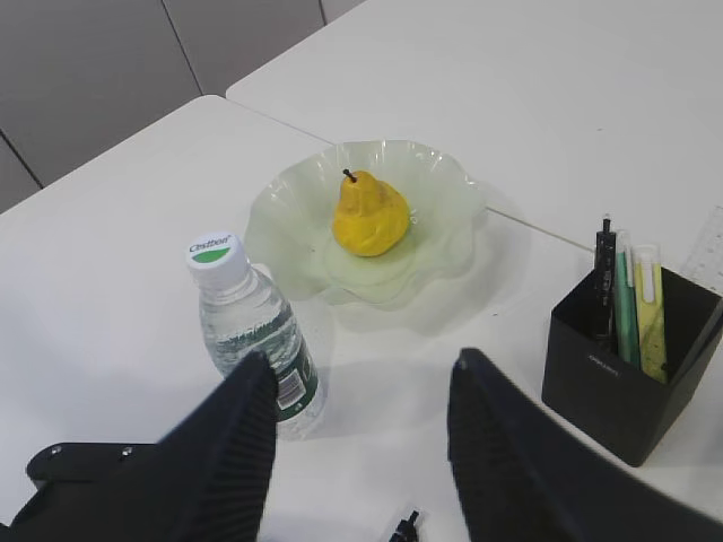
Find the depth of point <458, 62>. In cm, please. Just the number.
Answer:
78
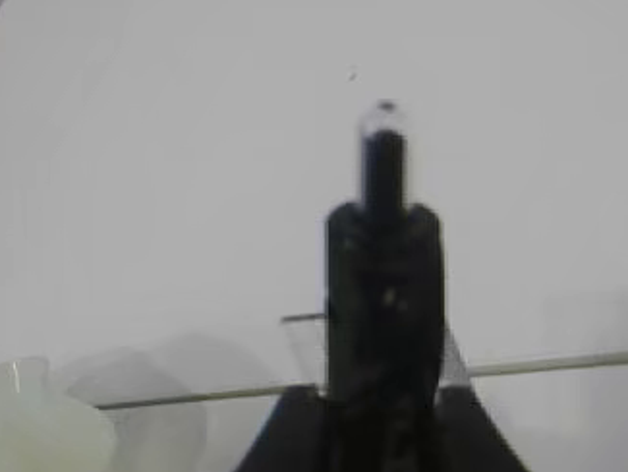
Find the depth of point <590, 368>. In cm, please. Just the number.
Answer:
29
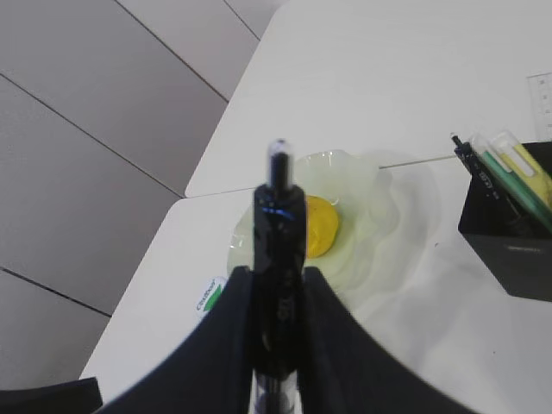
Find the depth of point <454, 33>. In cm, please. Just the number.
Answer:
59
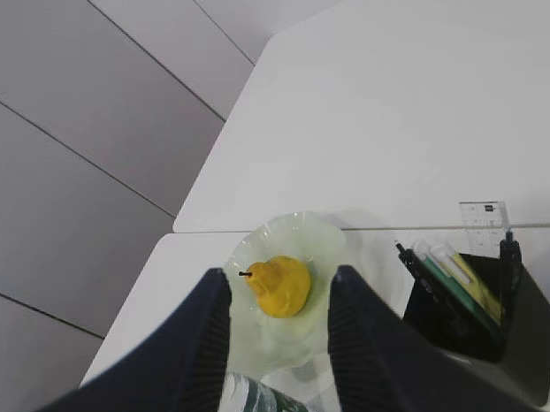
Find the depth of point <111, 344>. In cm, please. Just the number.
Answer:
81
